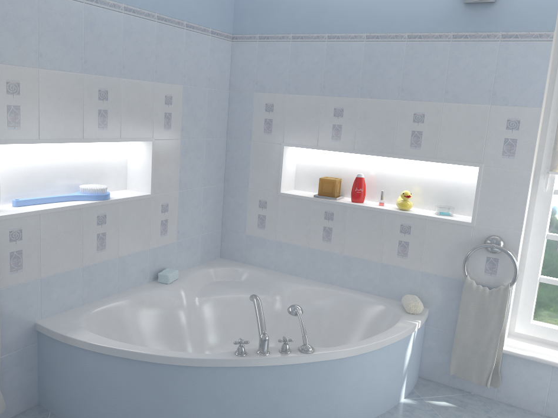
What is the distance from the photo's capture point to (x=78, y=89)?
2.57 m

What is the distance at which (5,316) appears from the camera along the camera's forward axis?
241 centimetres

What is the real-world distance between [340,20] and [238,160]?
116 centimetres

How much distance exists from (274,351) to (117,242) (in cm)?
114

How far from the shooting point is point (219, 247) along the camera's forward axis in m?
3.87

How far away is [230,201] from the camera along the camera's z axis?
3.79 metres

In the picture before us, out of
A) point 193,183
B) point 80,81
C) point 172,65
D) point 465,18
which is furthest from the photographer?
point 193,183

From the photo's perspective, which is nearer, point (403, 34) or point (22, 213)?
point (22, 213)

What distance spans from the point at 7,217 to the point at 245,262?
70.2 inches

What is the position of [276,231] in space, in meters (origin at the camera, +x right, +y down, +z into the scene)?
(-0.02, 0.16, 3.63)

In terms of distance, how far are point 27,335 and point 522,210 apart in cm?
263

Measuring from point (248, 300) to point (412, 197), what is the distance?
1.24 m

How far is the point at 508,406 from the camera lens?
299cm

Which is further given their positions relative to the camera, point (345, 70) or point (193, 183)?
point (193, 183)

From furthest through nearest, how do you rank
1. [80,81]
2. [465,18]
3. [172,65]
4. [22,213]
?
[172,65] → [465,18] → [80,81] → [22,213]

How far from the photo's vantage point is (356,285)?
3380 millimetres

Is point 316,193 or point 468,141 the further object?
point 316,193

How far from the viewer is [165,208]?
3.28 m

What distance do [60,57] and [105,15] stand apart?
36cm

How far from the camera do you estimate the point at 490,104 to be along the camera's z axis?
2.86 metres

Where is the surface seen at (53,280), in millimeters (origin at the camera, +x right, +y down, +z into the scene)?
(-1134, 359, 2620)

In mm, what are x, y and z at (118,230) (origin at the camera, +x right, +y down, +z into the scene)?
(-910, 124, 2955)

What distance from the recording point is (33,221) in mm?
2468
